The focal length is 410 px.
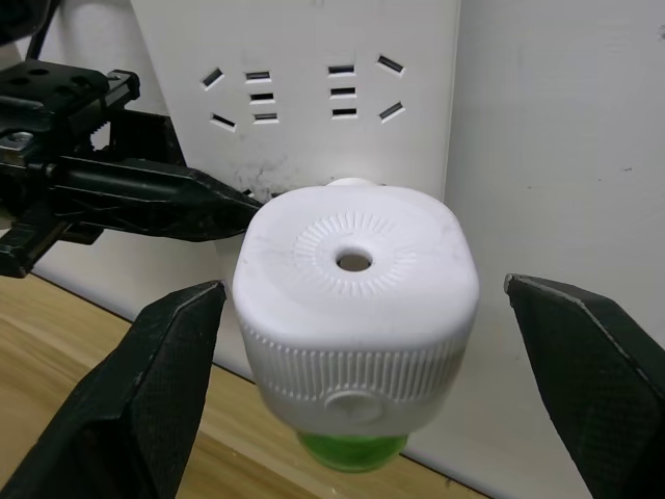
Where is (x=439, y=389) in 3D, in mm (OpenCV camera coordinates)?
(24, 32, 91)

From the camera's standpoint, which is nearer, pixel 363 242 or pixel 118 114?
pixel 363 242

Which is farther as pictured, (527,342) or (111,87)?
(111,87)

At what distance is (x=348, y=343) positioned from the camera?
0.08 m

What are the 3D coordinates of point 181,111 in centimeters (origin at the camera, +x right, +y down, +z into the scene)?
(-4.9, -4.3, 12.9)

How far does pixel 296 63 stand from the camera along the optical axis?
0.12 m

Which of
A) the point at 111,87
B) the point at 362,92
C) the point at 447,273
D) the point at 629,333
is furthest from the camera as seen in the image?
the point at 111,87

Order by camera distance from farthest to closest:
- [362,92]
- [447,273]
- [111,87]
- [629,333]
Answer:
[111,87]
[362,92]
[447,273]
[629,333]

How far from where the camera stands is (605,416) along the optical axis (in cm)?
6.8

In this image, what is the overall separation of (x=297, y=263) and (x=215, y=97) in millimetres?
65

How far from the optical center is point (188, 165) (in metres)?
0.14

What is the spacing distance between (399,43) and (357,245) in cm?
5.7

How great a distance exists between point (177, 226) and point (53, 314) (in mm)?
393

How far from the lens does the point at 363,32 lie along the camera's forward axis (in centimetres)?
10.9

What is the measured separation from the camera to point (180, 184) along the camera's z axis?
5.28 inches

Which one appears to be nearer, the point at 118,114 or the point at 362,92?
the point at 362,92

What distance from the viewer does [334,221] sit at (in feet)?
0.35

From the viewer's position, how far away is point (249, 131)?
0.13m

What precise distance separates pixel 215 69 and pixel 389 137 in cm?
5.6

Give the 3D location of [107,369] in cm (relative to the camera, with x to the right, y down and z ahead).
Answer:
(-3.6, 1.9, 6.4)

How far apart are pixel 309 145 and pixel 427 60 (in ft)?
0.14

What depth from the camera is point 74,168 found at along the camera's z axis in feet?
0.44
